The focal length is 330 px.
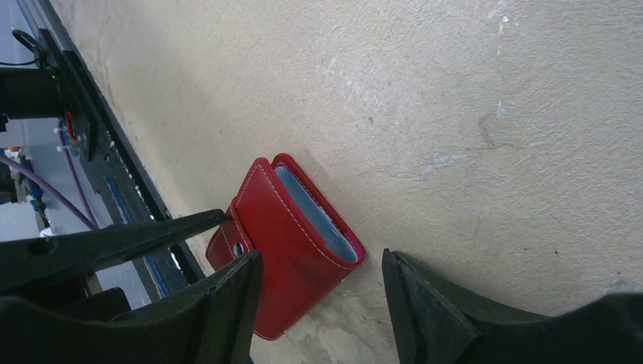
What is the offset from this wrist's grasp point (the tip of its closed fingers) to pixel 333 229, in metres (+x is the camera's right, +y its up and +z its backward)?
(0.005, 0.005, -0.016)

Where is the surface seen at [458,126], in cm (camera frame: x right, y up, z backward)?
(4.8, 2.2, -12.1)

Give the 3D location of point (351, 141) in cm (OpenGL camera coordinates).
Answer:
(1.1, 2.1, -15.5)

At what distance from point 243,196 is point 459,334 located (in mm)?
139

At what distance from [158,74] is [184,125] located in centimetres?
5.3

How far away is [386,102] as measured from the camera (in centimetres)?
13.9

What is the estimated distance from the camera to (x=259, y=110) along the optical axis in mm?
194

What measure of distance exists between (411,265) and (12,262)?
158 millimetres

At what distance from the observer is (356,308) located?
0.178 meters

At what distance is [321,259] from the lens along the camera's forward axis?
0.155 meters

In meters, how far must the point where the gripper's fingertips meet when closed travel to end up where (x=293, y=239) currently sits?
0.021

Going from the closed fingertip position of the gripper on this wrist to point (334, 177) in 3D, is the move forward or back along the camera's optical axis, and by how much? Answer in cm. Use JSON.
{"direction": "forward", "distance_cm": 1.9}

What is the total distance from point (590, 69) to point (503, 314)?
0.075 m

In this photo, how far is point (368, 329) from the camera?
175mm

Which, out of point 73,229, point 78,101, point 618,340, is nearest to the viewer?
point 618,340

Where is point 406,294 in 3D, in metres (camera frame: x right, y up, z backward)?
(0.027, -0.036, -0.110)

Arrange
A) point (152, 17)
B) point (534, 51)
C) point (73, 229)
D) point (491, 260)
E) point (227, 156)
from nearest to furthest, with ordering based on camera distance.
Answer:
point (534, 51), point (491, 260), point (227, 156), point (152, 17), point (73, 229)

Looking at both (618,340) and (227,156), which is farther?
(227,156)

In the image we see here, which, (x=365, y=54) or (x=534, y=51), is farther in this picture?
(x=365, y=54)

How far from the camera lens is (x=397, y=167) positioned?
14.2cm

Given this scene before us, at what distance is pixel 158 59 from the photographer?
26.5 centimetres

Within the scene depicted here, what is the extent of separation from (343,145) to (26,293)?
14.8 cm

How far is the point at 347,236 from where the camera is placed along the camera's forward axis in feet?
0.538

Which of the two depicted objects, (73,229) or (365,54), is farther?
(73,229)

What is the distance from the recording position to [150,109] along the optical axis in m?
0.296

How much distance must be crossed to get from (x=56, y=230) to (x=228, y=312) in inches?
36.55

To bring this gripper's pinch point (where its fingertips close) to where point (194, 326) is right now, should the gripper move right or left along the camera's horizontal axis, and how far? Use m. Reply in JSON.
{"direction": "left", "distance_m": 0.028}
